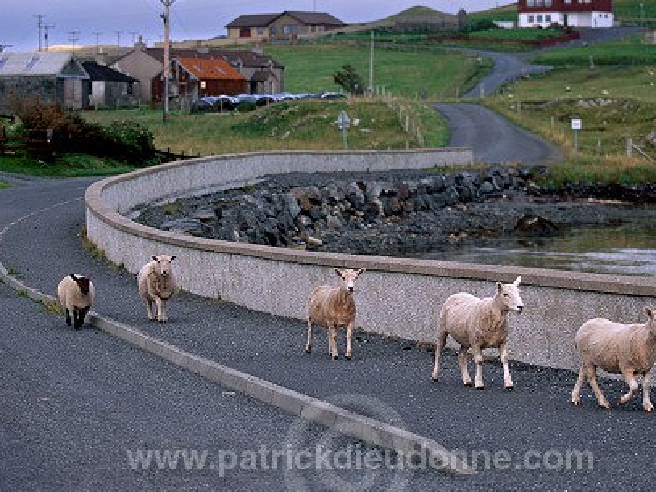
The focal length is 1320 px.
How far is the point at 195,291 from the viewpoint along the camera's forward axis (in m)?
24.3

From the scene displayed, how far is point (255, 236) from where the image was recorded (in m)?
43.5

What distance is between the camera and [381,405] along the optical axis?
13127 mm

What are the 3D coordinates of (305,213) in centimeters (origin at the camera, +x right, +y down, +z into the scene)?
(-91, -130, 5315)

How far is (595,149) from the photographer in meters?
79.2

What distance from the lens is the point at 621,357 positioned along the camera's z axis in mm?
12631

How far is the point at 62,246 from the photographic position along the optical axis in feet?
111

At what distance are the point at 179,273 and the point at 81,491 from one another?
48.9 feet

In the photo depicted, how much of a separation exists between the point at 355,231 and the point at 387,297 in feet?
116

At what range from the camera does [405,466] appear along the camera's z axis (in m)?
10.6

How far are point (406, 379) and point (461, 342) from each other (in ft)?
3.30

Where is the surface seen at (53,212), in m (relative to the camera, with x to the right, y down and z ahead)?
(-8.92, -1.10, 43.19)

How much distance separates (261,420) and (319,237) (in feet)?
127

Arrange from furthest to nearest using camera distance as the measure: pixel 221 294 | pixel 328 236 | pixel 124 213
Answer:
pixel 328 236 → pixel 124 213 → pixel 221 294

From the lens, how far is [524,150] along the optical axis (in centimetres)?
7724

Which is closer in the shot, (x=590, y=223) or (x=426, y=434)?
(x=426, y=434)

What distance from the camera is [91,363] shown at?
16.8 m

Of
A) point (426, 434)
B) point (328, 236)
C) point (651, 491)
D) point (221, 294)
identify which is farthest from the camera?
point (328, 236)

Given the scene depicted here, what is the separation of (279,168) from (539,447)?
4943 centimetres

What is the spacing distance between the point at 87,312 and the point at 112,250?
30.7 feet

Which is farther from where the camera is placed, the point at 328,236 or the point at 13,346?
the point at 328,236

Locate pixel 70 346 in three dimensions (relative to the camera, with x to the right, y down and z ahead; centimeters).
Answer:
(-358, 139, 1845)

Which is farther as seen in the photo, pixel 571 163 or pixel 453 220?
pixel 571 163
